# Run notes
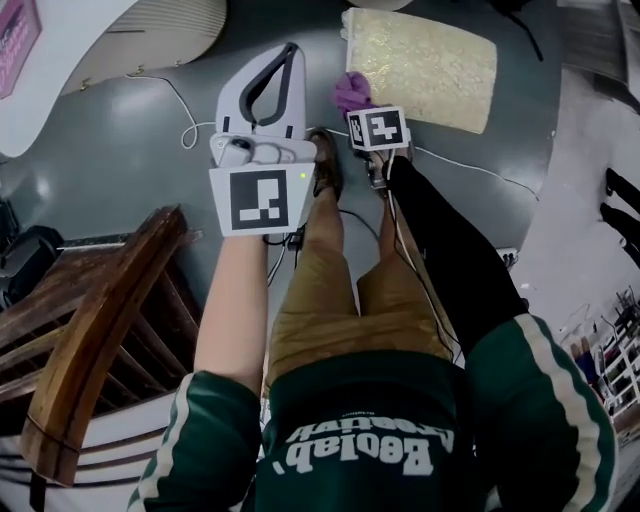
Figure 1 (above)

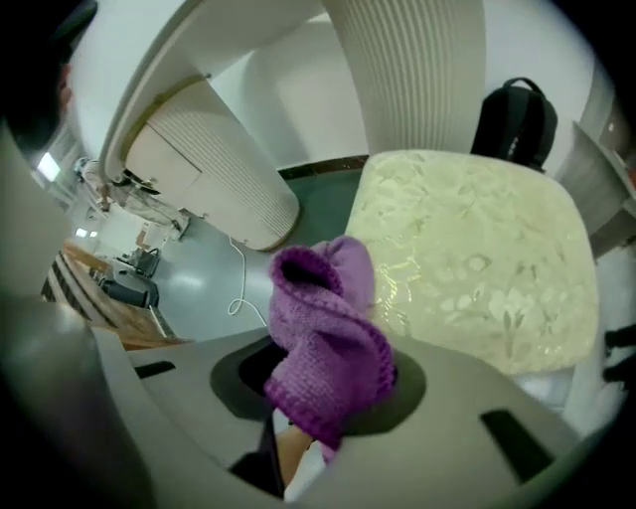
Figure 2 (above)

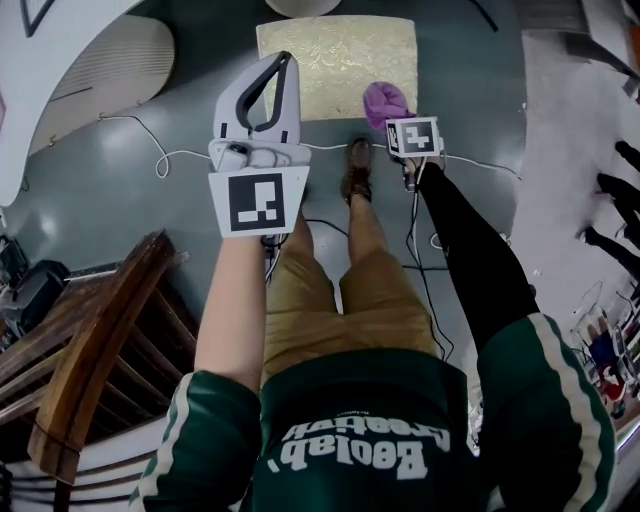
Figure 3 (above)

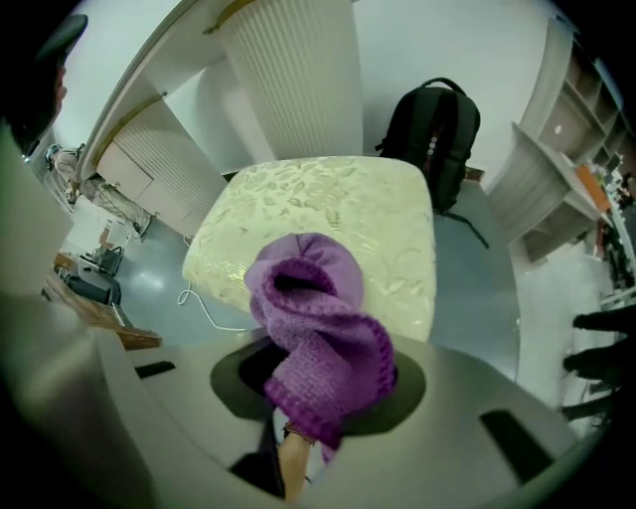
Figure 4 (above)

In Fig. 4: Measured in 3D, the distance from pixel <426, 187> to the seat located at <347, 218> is 12.2 cm.
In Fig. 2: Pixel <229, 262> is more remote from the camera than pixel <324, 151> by 13.8 cm.
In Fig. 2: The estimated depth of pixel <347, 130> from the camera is 57.8 cm.
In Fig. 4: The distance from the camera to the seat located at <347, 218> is 15.1 cm.
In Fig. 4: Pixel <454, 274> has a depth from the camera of 46.2 cm.
